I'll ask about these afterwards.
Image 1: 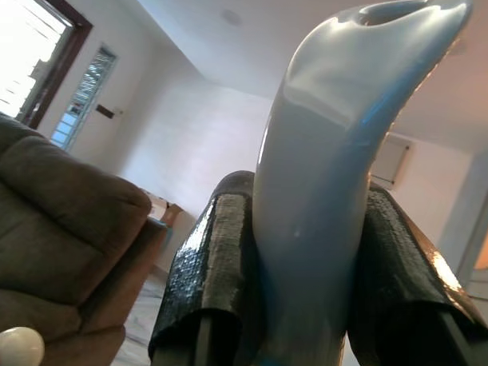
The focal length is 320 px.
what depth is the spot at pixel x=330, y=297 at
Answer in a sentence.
The distance between the camera and the spot at pixel x=330, y=297 comes out to 6.3 cm.
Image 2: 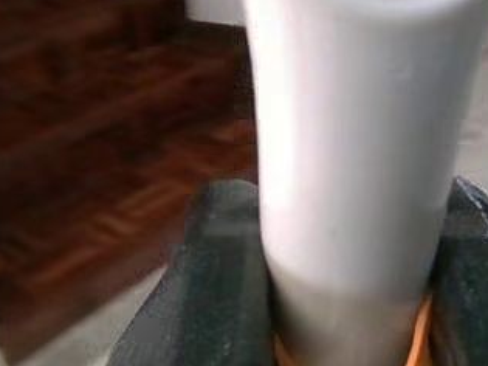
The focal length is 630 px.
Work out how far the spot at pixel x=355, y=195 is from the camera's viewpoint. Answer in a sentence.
As far as I can tell, the spot at pixel x=355, y=195 is 6.1 cm from the camera.
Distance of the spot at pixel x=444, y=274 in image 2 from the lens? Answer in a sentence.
The camera is separated from the spot at pixel x=444, y=274 in image 2 by 7.2 cm.
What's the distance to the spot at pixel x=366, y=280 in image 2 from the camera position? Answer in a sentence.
The z-distance from the camera to the spot at pixel x=366, y=280 in image 2 is 6.6 cm.
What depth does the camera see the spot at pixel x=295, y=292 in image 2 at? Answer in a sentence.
The depth of the spot at pixel x=295, y=292 in image 2 is 6.9 cm.
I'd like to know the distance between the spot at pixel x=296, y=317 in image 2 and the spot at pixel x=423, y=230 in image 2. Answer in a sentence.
The distance from the spot at pixel x=296, y=317 in image 2 to the spot at pixel x=423, y=230 in image 2 is 1.7 cm.
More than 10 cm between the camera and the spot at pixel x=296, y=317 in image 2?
No.
